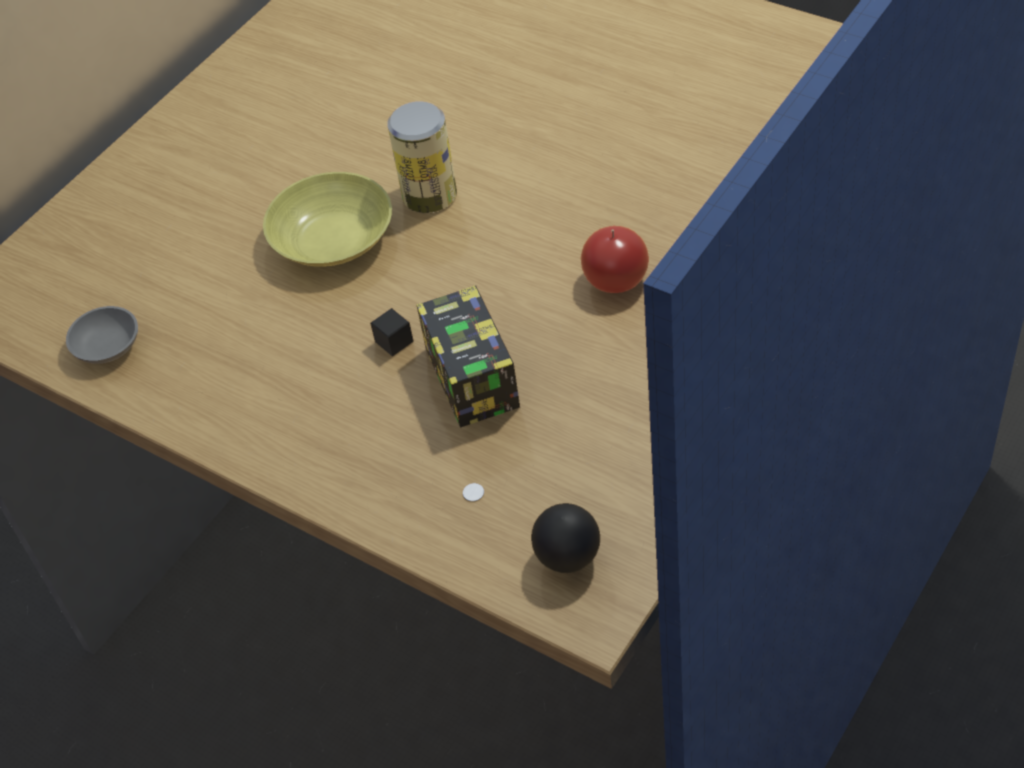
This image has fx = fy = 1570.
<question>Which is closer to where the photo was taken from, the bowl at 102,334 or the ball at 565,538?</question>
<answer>ball</answer>
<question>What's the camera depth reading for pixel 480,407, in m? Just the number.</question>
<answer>1.64</answer>
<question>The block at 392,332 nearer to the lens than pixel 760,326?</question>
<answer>no</answer>
